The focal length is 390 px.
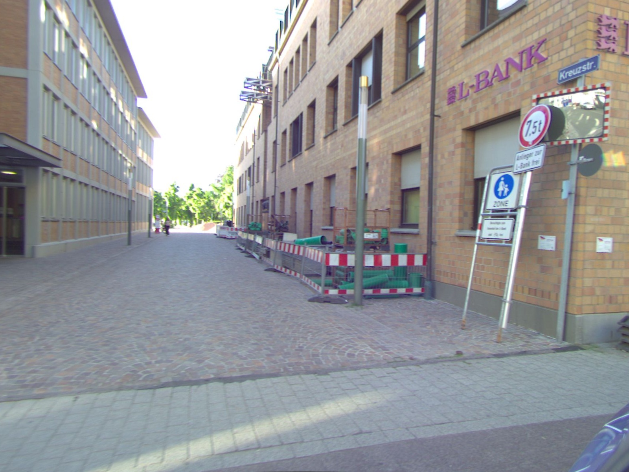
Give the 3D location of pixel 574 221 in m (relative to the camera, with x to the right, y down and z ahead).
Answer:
(3.69, -0.20, 5.65)

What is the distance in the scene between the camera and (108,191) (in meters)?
26.4

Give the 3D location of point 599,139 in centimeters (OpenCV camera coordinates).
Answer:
(405, -131, 563)

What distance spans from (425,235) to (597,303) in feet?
13.1

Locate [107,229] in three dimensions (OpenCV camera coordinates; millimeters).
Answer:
(-14205, -451, 26431)

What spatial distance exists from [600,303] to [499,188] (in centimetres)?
211

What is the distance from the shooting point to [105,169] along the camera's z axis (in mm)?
26145

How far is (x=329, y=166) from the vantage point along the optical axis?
1614 centimetres

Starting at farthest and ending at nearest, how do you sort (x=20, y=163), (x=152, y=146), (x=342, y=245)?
(x=152, y=146), (x=20, y=163), (x=342, y=245)

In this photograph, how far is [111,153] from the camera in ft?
90.1

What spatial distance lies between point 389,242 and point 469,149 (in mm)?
2719

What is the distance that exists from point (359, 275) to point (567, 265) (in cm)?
353

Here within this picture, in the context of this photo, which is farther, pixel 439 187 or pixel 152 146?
pixel 152 146

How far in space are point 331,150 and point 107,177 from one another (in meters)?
18.2

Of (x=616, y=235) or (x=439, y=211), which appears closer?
(x=616, y=235)

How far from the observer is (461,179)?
815cm

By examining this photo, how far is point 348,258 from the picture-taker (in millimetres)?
8312

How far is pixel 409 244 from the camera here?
9.30 meters

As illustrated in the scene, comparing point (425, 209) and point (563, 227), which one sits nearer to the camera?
point (563, 227)

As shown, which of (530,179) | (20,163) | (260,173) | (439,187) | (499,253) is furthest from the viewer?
(260,173)

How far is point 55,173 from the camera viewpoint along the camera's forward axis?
16880 mm

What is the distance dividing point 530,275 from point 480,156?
2.70 m

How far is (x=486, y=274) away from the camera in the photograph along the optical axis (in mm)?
7395
